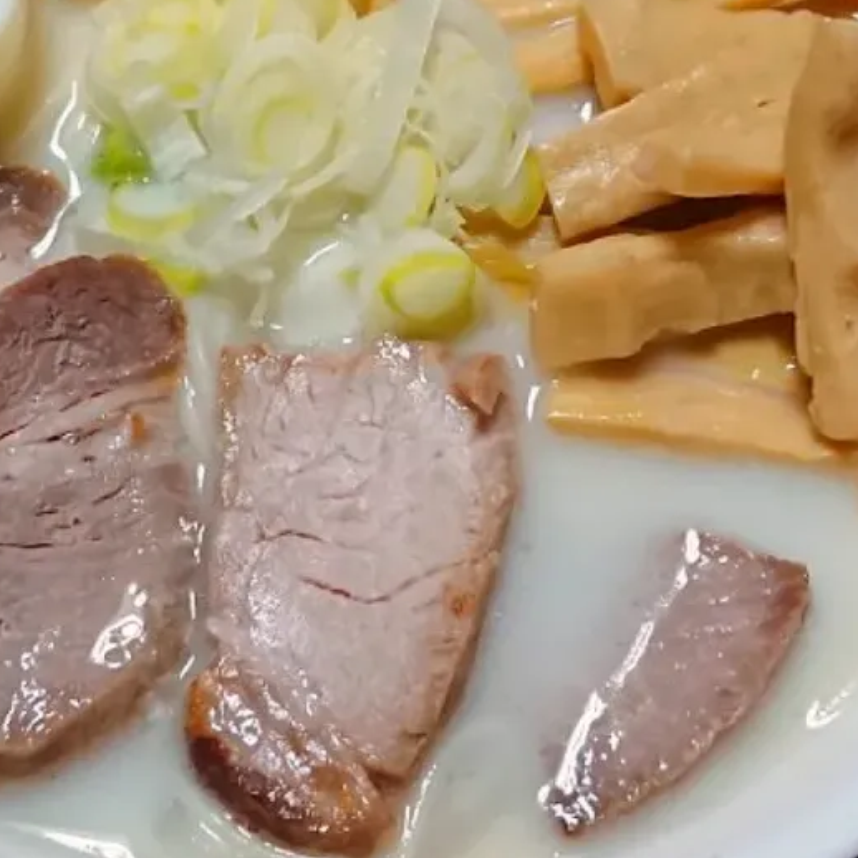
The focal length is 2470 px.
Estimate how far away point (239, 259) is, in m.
0.288
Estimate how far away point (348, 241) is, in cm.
29.3
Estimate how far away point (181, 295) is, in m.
0.289
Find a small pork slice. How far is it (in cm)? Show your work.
Pixel: (345, 578)
Opposite edges: (295, 847), (390, 340)
Size in pixels = sqrt((390 - 295)**2 + (847 - 340)**2) = 516 px
Actual size ~ 5.7 cm
Distance = focal length * actual size / size in pixels = 2470 * 5.7 / 516 = 27.3 cm
